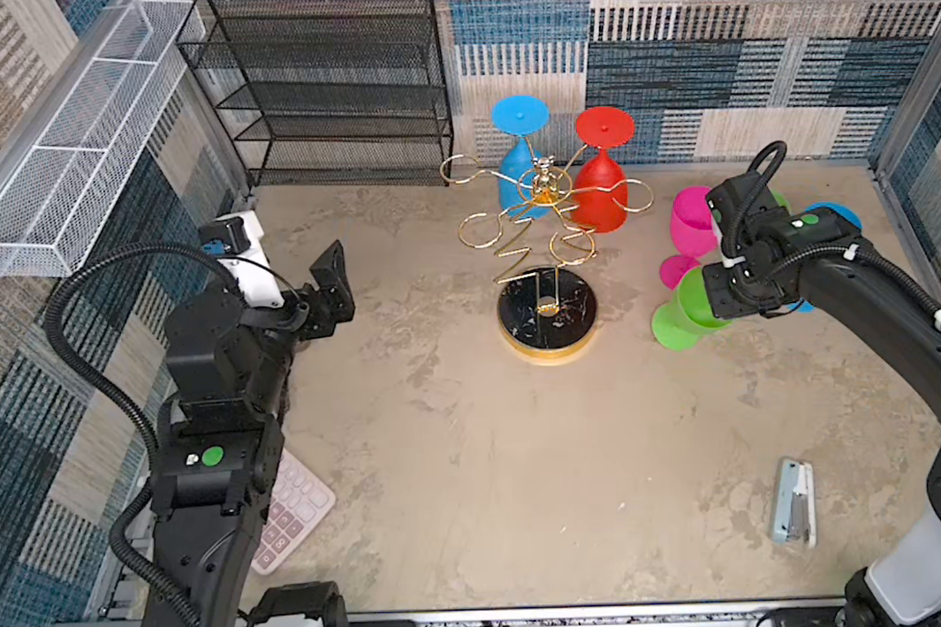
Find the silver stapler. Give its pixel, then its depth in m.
(796, 484), 0.846 m
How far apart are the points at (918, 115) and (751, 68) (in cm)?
31.2
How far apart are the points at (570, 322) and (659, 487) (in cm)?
26.0
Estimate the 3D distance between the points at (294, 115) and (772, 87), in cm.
82.9
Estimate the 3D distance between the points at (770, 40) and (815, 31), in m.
0.067
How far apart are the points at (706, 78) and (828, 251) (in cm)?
60.9
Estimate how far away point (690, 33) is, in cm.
106.5
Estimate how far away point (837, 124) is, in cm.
120.9
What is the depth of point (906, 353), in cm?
52.7
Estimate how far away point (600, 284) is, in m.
1.071
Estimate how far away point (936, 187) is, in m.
1.115
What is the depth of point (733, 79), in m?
1.135
